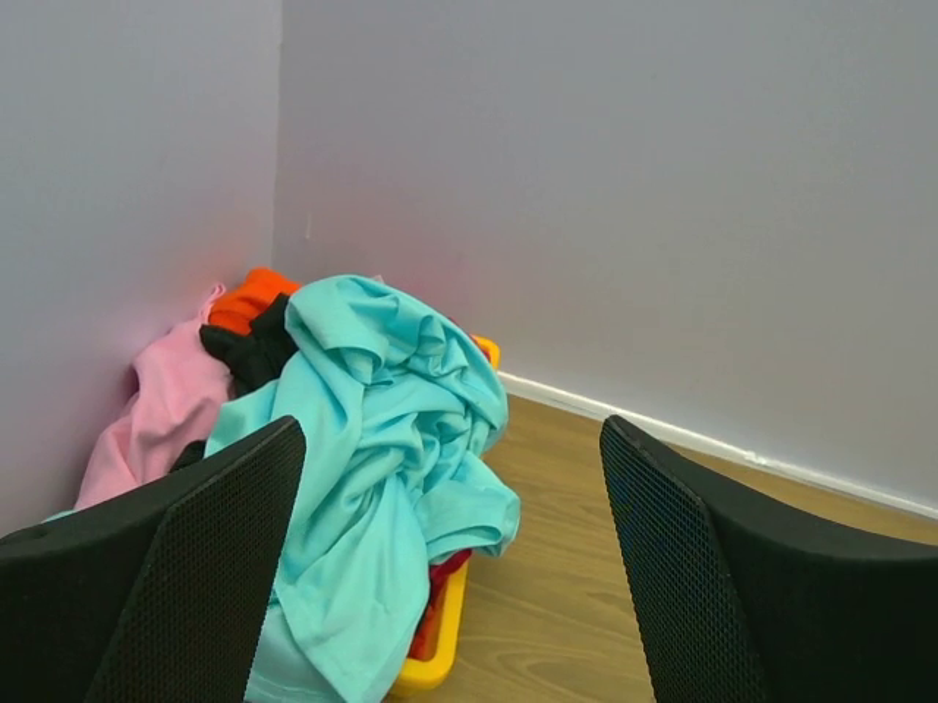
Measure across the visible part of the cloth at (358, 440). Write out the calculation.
Actual span: about 27.7 cm
Opposite edges: (332, 279), (396, 672)
Apparent span = sqrt((396 - 332)^2 + (672 - 279)^2) = 398 px
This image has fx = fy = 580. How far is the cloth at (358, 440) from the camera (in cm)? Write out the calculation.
Distance = focal length * actual span / apparent span = 580 * 27.7 / 398 = 40.4 cm
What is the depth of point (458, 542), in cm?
37.4
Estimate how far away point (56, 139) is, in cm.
31.7
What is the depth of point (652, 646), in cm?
11.0
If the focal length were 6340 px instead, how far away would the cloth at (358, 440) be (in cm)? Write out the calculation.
Distance = focal length * actual span / apparent span = 6340 * 27.7 / 398 = 441.3 cm
